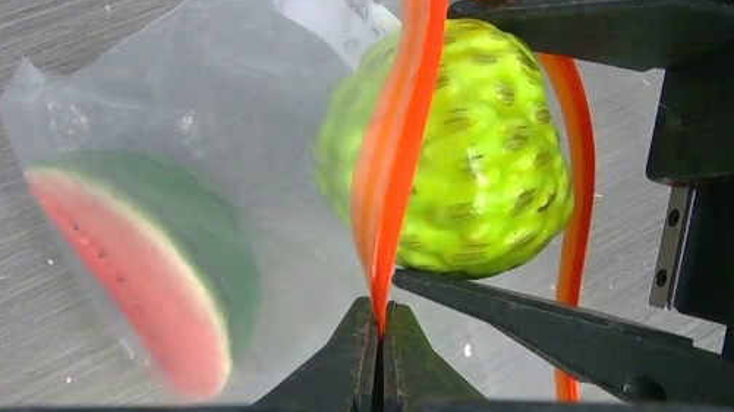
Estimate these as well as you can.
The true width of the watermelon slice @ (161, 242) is 8.9 cm.
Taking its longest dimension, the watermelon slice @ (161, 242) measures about 15.1 cm.
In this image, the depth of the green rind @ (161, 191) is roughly 35.3 cm.
